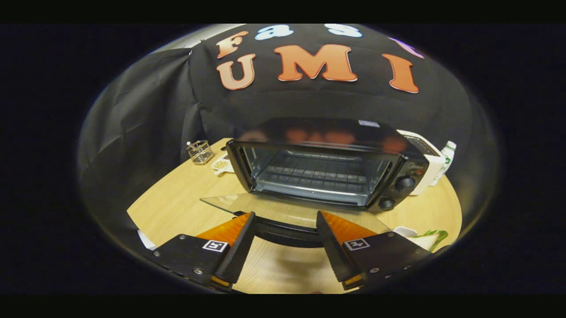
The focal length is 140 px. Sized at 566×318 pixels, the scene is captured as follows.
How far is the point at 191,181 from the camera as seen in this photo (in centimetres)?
56.5

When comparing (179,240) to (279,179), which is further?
(279,179)

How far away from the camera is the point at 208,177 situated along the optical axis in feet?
1.917

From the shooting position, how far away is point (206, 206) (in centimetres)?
41.3

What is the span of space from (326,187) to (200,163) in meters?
0.702

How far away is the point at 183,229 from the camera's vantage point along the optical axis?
308 mm

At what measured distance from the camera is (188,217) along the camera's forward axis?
35.8 cm

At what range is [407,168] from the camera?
18.1 centimetres

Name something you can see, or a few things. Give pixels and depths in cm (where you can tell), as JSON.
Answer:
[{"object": "small wire basket", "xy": [199, 151]}, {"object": "wooden bench", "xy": [185, 208], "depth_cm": 39.9}, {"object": "food", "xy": [426, 240]}, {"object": "toaster oven door", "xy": [265, 206], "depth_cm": 39.5}, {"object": "white appliance", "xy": [433, 165]}, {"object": "white bottle", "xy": [449, 157]}]

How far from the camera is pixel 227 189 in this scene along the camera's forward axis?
49.5cm

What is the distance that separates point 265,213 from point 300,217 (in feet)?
0.305

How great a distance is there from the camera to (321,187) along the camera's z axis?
36.6 centimetres

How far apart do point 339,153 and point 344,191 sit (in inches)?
6.28

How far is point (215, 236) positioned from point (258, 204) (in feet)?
1.071

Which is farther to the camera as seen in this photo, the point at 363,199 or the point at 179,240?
the point at 363,199

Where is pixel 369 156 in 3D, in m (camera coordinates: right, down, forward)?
(0.136, -0.017, 0.212)

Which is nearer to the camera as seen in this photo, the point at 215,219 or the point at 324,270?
the point at 324,270

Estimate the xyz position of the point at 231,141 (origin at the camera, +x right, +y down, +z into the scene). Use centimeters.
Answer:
(-12.4, -6.1, 30.5)
